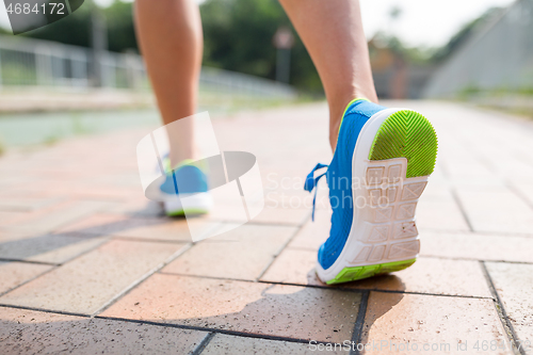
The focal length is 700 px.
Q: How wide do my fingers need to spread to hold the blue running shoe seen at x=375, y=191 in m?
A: 0.101 m
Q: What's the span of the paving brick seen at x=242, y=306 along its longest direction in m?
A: 0.228 m
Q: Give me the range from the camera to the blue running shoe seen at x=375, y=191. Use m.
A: 0.625 m
